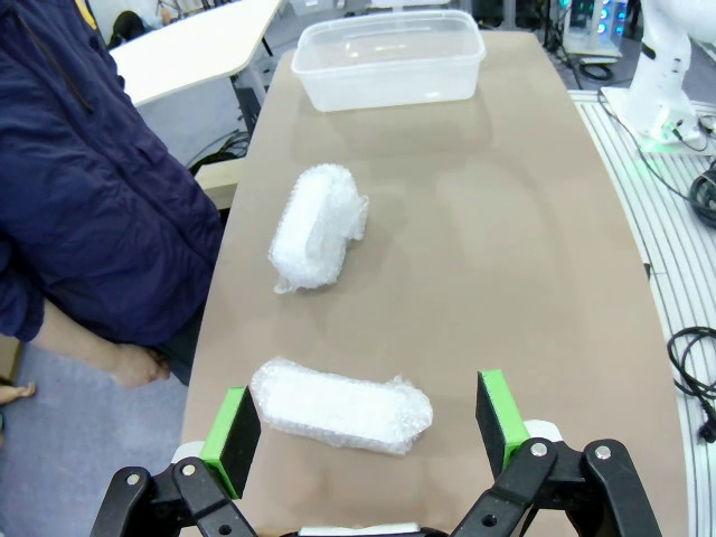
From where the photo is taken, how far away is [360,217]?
525mm

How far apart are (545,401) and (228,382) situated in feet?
1.217

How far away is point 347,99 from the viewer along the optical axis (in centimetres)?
66.4

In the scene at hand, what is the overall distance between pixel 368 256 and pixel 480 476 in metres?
0.302

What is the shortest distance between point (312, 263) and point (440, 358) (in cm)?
18.1

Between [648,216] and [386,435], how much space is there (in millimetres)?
658

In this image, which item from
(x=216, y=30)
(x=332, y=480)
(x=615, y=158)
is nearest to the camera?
(x=332, y=480)

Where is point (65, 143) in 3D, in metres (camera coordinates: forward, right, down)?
(0.424, -0.399, -0.177)

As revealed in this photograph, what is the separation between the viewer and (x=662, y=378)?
14.85 inches

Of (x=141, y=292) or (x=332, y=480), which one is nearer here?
(x=332, y=480)

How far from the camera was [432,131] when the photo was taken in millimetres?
635

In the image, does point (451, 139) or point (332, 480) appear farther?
point (451, 139)

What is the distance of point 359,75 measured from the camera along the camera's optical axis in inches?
24.04

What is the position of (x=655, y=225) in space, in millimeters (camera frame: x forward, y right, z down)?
(627, 555, -94)

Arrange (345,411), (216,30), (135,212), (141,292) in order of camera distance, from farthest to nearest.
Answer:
(216,30) > (141,292) > (135,212) > (345,411)

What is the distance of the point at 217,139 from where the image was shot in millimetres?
2215

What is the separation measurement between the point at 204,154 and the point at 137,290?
72.27 inches

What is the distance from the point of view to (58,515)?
1258mm

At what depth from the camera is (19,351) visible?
1762 millimetres

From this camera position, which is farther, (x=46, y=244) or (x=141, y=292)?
(x=141, y=292)

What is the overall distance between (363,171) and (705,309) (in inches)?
25.32

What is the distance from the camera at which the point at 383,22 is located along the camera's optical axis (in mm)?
696

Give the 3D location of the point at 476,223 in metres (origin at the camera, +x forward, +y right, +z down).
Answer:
(0.530, 0.153, -0.070)
